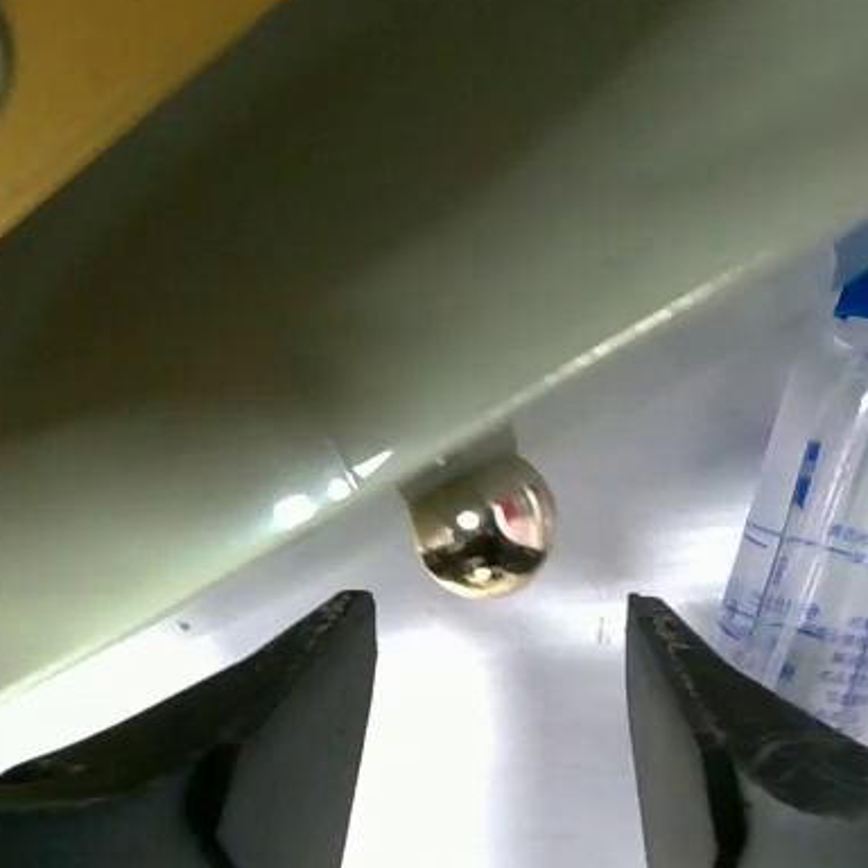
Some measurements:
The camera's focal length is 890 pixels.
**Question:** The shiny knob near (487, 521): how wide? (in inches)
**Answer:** 0.9 in

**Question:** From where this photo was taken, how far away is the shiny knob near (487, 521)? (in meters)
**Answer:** 0.132 m

